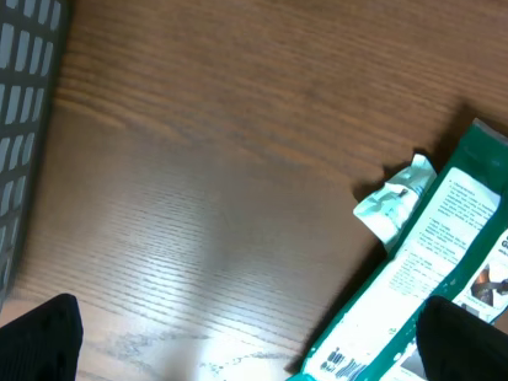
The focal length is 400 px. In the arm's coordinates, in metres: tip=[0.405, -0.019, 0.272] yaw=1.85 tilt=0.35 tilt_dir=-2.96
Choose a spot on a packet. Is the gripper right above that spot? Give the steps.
Packet: pixel (384, 210)
Spot straight below the gripper: (232, 178)
Error right in the image ≈ 0.135 m
Error up in the image ≈ -0.025 m
Image right, in the arm's axes = (cos(yaw), sin(yaw)) = (cos(1.85), sin(1.85)) = (-0.276, 0.961)
Image up, in the arm's axes = (-sin(yaw), cos(yaw)) = (-0.961, -0.276)
Move = error right · image right + error up · image up = 0.135 · (-0.276, 0.961) + (-0.025) · (-0.961, -0.276) = (-0.013, 0.137) m
New position = tip + move = (0.405, -0.019) + (-0.013, 0.137) = (0.392, 0.118) m
Distance to move = √((-0.013)² + 0.137²) = 0.138 m
Lined up (within 0.02 m)? 0.138 ≥ 0.02, so no
